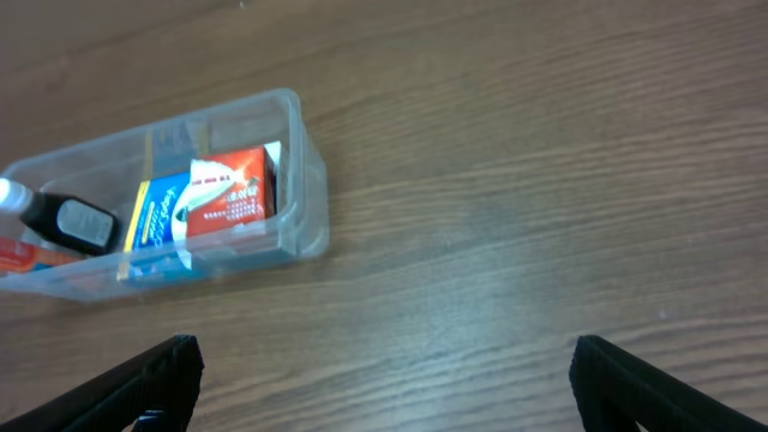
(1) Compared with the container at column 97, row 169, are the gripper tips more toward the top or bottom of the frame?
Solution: bottom
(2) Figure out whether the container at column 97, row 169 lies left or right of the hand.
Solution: left
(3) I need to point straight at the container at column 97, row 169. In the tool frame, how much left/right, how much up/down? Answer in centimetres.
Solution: 29.5 cm to the left; 5.3 cm down
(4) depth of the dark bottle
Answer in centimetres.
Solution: 38.6 cm
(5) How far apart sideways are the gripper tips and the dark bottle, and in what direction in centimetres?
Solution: 31.3 cm to the left
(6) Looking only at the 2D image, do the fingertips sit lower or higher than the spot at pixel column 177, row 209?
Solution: lower
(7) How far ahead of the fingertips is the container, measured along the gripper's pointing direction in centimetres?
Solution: 30.9 cm
